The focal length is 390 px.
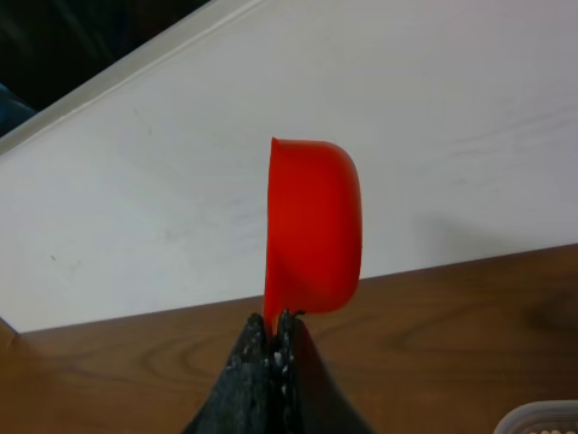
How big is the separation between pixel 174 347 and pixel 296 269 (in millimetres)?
564

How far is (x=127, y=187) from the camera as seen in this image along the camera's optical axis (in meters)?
0.541

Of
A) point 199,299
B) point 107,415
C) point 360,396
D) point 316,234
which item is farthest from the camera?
point 199,299

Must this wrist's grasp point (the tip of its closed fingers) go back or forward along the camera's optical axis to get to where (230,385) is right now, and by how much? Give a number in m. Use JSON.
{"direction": "back", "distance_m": 0.026}

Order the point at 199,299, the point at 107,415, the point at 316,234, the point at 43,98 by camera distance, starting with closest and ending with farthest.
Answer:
1. the point at 316,234
2. the point at 107,415
3. the point at 199,299
4. the point at 43,98

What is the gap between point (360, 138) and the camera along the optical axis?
1.409 ft

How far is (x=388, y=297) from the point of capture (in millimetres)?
492

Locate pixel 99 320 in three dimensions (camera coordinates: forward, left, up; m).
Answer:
(0.767, 0.385, -0.209)

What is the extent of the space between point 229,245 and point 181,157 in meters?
0.146

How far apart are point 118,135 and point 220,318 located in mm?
309

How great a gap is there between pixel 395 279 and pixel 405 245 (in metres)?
0.047

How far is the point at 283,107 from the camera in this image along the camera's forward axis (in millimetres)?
427

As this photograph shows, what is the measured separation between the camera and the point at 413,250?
1.644 ft

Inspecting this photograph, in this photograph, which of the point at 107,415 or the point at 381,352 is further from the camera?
the point at 107,415

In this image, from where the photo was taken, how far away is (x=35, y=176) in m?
0.572

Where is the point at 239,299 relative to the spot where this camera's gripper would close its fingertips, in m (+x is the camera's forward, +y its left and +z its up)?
(0.528, 0.074, -0.098)

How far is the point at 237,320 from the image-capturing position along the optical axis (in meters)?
0.583

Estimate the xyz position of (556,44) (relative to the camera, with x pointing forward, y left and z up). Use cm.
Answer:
(34.7, -22.9, 14.8)

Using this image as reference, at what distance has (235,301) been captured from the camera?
62.0cm

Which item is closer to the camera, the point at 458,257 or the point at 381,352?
the point at 381,352

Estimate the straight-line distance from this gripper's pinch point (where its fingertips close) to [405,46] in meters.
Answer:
0.356

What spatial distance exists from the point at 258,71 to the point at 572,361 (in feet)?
1.289

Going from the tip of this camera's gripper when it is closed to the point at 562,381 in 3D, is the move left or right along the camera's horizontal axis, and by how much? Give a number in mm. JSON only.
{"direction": "right", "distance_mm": 232}

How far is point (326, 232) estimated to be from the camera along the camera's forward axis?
0.099 metres

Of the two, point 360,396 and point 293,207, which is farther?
point 360,396

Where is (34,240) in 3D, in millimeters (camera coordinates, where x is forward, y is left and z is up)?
(663, 453, -42)

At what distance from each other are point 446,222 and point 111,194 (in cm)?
45.4
